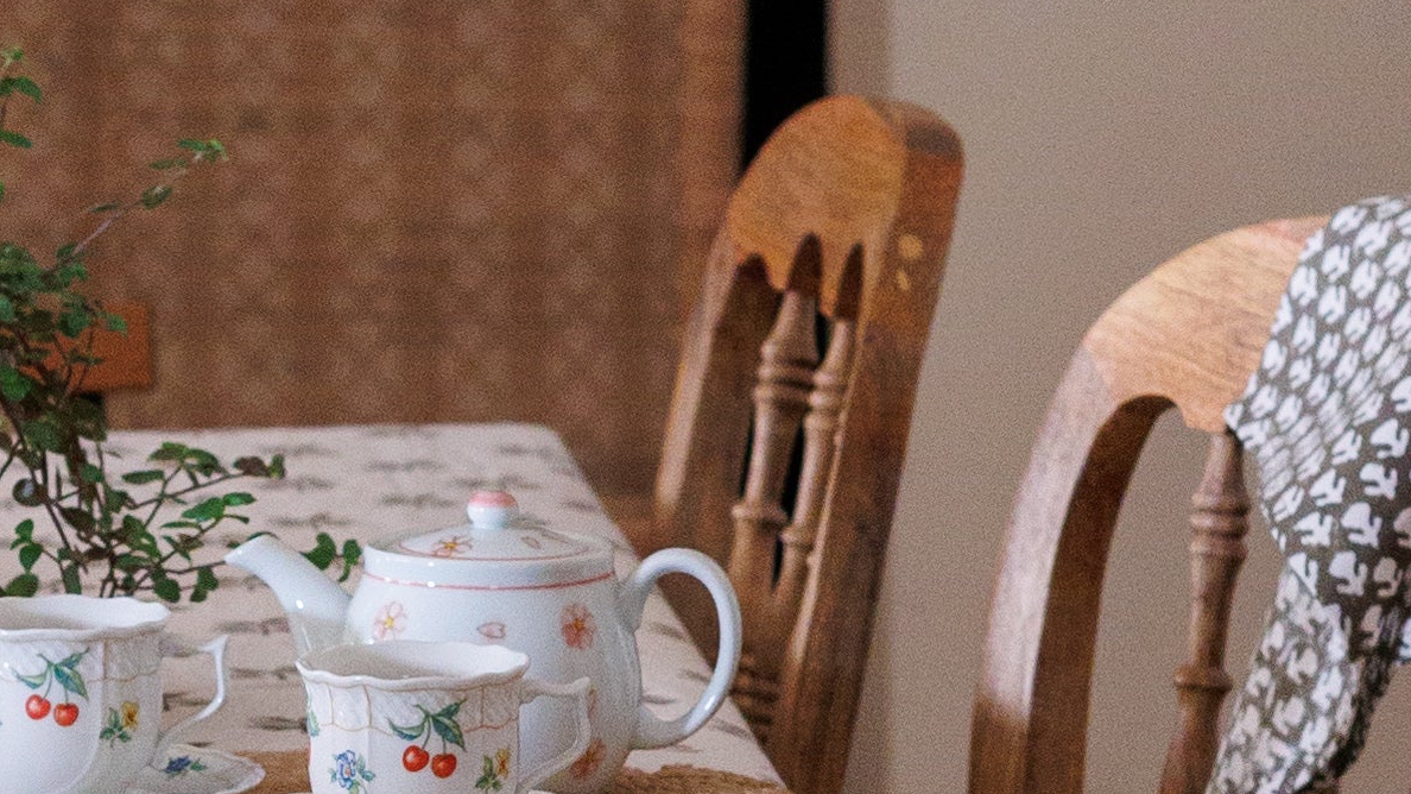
Q1. camera to the white teacup at (431, 744) distance pls
In cm, please. Just the number.
A1. 208

Q2. What's the camera's distance to the white ceramic teapot? In cm, please. Just the number.
A2. 222

